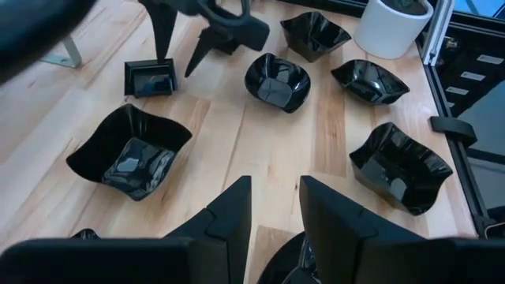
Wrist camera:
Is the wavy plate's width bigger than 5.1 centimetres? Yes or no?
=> Yes.
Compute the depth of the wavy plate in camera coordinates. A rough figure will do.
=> Approx. 28 centimetres.
